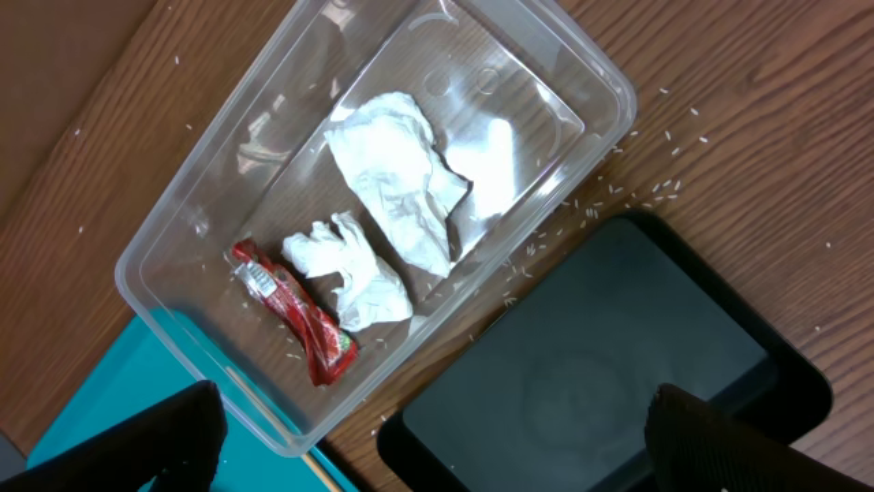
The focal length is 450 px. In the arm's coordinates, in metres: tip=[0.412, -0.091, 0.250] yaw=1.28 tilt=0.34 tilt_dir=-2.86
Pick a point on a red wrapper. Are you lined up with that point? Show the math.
Red wrapper: at (275, 287)
Spot straight below the gripper: (488, 264)
Error right in the image ≈ -0.180 m
Error up in the image ≈ -0.041 m
Image right, in the arm's axes = (cos(yaw), sin(yaw)) = (cos(1.28), sin(1.28)) = (0.287, 0.958)
Image up, in the arm's axes = (-sin(yaw), cos(yaw)) = (-0.958, 0.287)
Move = error right * image right + error up * image up = -0.180 * (0.287, 0.958) + (-0.041) * (-0.958, 0.287) = (-0.012, -0.184) m
Target = tip + move = (0.412, -0.091) + (-0.012, -0.184) = (0.400, -0.275) m
Distance to move = sqrt((-0.012)^2 + (-0.184)^2) = 0.184 m
Lined up (within 0.02 m)? 0.184 >= 0.02, so no
